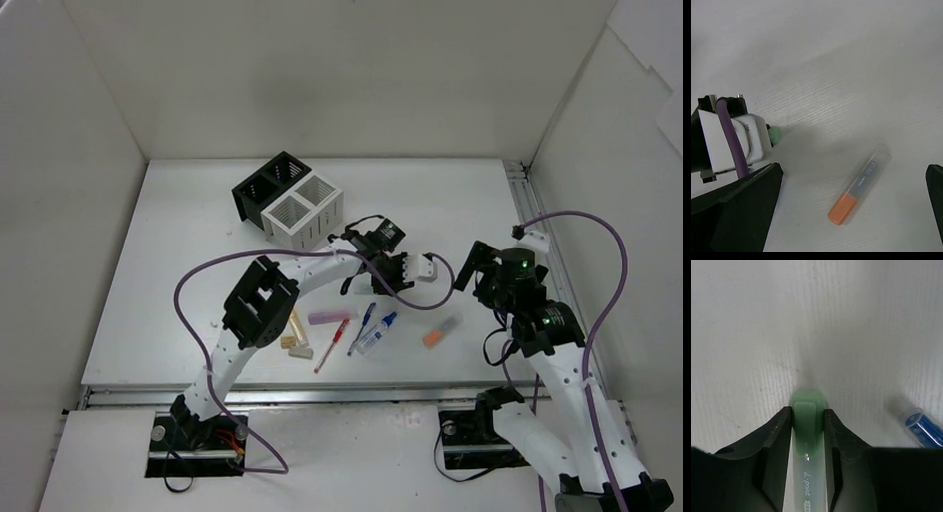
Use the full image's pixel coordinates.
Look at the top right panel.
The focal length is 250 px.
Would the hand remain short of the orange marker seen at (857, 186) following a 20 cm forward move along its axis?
no

